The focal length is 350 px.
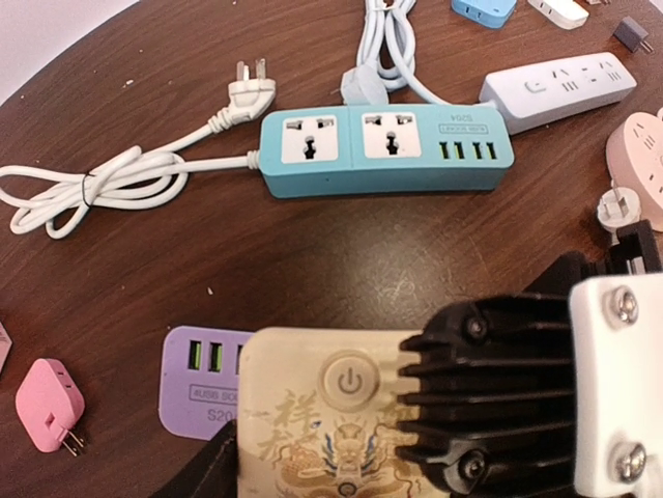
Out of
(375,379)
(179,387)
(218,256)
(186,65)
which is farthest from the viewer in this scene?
(186,65)

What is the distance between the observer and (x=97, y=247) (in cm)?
22.6

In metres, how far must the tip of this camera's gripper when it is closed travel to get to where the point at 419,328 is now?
0.12

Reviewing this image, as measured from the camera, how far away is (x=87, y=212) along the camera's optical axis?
0.769 ft

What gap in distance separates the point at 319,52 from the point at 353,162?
139 mm

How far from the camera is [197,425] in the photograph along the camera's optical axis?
18.7 cm

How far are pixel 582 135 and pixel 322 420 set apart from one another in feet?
0.97

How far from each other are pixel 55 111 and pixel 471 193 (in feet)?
1.39

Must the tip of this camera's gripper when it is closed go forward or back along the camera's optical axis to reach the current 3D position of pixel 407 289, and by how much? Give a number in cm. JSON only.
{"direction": "forward", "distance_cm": 11.4}

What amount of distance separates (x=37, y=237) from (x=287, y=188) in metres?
0.24

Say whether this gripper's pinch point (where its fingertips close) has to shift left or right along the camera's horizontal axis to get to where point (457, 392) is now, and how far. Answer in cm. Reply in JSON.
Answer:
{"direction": "right", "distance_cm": 1.7}

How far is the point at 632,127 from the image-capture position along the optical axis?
0.656ft

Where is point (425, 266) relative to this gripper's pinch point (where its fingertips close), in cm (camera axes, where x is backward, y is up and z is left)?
(-11.7, 4.9, -5.1)

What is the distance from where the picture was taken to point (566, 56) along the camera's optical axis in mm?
257

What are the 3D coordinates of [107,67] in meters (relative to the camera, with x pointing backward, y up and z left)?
(-0.281, 0.208, 0.254)

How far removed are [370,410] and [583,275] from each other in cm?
8.9

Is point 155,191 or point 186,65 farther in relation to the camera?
point 186,65

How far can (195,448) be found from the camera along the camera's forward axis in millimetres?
187

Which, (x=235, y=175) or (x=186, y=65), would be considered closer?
(x=235, y=175)

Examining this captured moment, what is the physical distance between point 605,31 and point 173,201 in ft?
1.63

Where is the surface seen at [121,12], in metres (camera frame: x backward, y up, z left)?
(-0.312, 0.319, 0.284)

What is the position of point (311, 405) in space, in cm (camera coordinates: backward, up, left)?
(-7.7, -3.4, 0.7)

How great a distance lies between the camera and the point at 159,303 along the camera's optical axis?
0.21m

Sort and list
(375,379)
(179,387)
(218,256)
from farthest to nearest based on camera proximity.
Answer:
(218,256)
(179,387)
(375,379)

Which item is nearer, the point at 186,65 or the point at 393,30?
the point at 393,30

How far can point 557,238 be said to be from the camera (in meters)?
0.21

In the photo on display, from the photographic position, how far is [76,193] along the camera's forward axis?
8.37 inches
